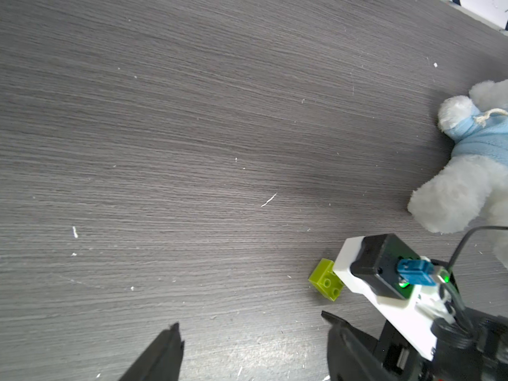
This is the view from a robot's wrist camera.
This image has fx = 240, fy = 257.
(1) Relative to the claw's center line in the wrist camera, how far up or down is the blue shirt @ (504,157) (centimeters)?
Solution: 0.3 cm up
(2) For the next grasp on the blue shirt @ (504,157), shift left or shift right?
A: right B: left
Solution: A: right
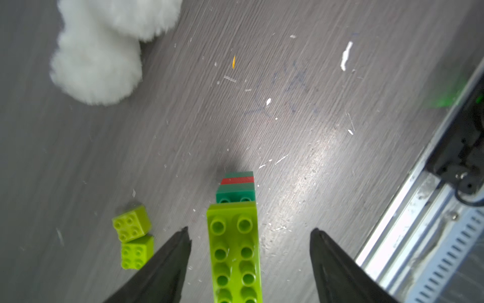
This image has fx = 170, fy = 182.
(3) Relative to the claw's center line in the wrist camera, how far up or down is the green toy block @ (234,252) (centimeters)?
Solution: 1.4 cm down
